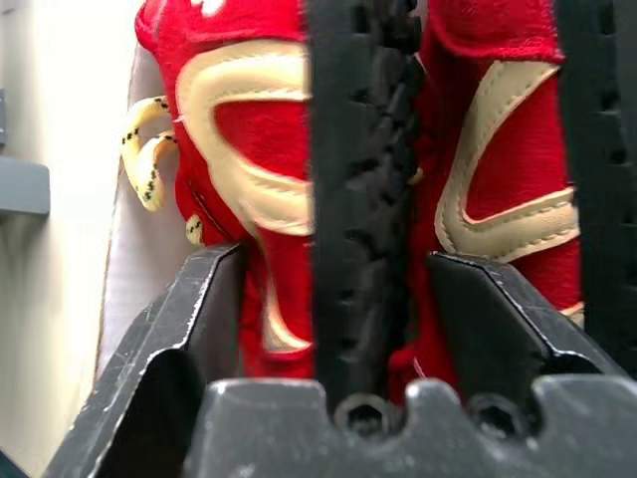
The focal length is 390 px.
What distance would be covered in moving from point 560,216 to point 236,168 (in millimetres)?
69

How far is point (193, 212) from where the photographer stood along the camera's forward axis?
109 millimetres

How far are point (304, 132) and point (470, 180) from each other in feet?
0.149

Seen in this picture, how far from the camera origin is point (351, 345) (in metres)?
0.080

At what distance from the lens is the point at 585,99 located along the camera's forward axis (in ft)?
0.249

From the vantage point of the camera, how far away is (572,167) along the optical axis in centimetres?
8.0

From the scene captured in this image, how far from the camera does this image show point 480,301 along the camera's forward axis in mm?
79

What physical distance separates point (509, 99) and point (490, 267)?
36mm

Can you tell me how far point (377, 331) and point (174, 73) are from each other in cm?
7.1

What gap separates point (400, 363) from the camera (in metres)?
0.099

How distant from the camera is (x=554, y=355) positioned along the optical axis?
60 mm

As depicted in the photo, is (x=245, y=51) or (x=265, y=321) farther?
(x=265, y=321)

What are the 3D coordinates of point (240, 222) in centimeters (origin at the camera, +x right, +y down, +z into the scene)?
(-1.7, -0.4, 9.1)

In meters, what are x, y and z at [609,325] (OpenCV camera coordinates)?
(0.059, 0.017, 0.077)

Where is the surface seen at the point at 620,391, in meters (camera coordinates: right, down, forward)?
(0.042, 0.021, 0.053)

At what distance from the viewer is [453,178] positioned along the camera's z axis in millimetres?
100

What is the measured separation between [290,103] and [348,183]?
1.9 cm

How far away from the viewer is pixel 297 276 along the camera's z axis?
8.5cm

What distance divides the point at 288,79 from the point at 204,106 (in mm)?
19
